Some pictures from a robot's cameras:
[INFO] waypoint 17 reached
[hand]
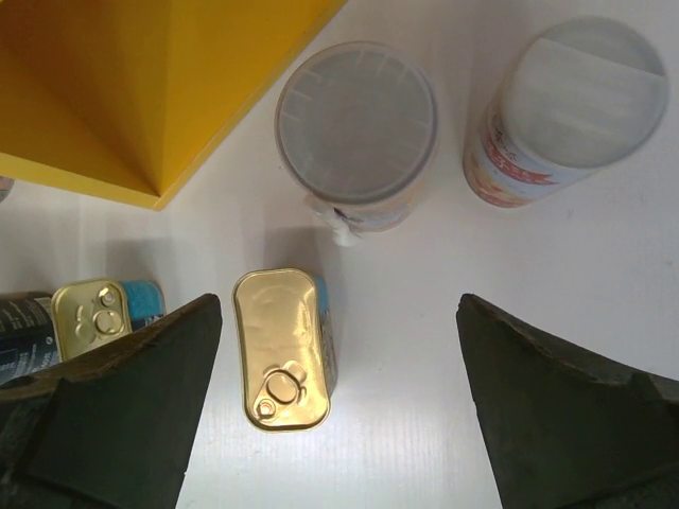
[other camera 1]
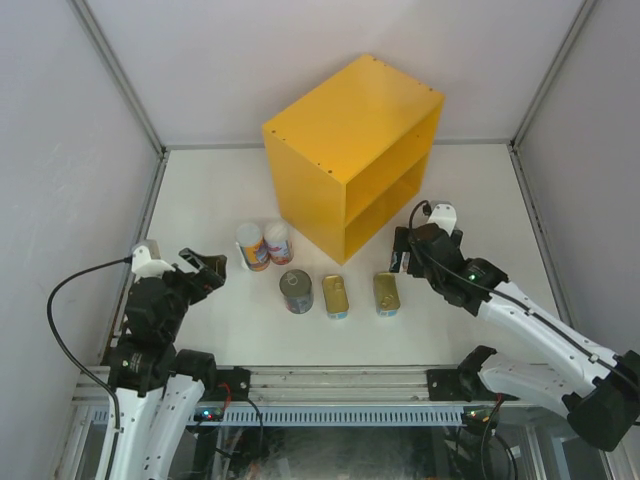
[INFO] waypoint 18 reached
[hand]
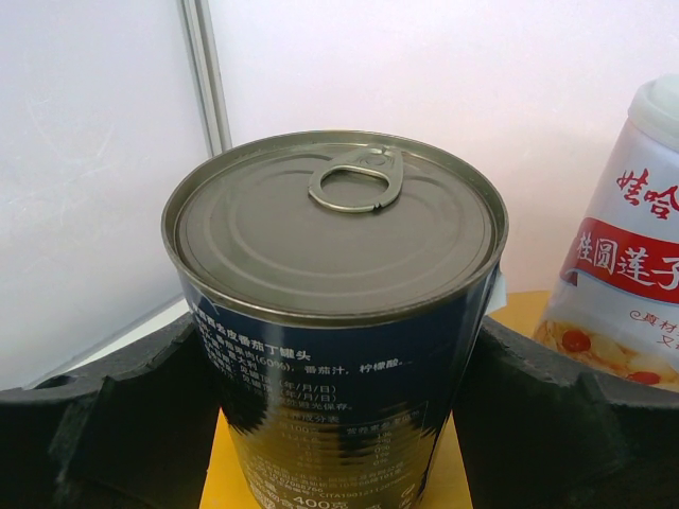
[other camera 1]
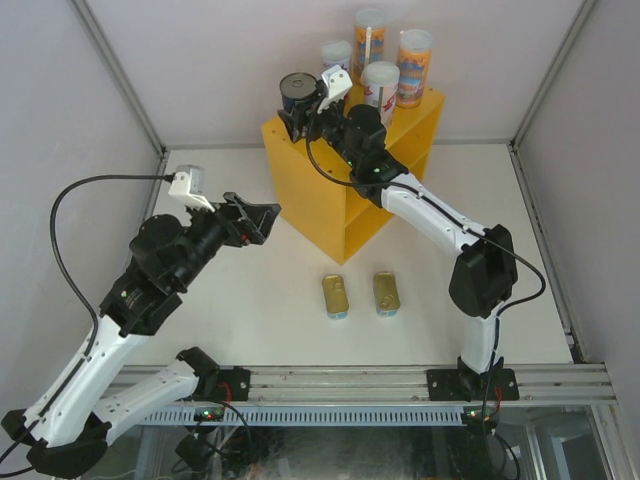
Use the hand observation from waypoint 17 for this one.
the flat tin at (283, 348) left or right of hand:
left
